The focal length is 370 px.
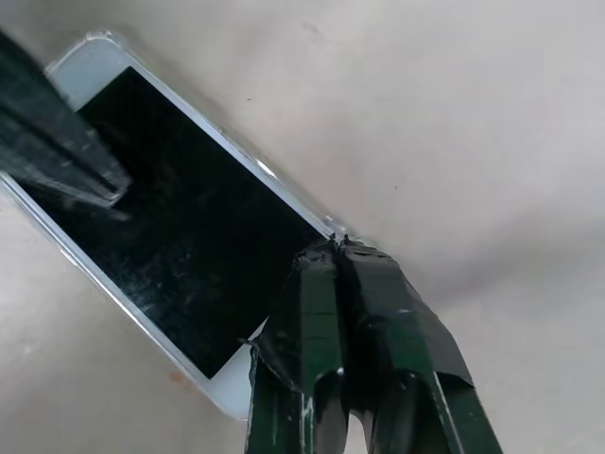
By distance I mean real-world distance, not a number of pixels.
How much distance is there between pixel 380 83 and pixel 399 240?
1.85 inches

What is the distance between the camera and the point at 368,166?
0.107m

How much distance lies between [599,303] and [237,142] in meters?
0.104

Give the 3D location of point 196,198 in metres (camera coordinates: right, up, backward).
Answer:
(-0.029, 0.008, -0.106)

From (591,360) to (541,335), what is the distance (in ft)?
0.040

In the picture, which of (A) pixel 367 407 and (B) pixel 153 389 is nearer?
(A) pixel 367 407

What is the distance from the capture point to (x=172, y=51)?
0.115 m

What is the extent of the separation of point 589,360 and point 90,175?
0.132 m

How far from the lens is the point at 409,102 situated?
4.26 inches

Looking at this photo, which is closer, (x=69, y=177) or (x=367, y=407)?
(x=367, y=407)

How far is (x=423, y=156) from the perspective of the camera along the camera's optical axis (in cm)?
10.6

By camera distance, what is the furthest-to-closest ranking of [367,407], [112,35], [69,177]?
[112,35] → [69,177] → [367,407]

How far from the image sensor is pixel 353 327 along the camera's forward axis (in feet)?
0.214

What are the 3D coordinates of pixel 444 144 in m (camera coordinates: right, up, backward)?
(0.042, 0.023, -0.105)

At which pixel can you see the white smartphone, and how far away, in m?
(184, 218), 0.105 m

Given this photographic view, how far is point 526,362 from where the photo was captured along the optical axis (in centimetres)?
9.3

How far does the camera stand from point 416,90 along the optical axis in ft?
0.355

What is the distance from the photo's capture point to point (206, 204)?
0.348 ft
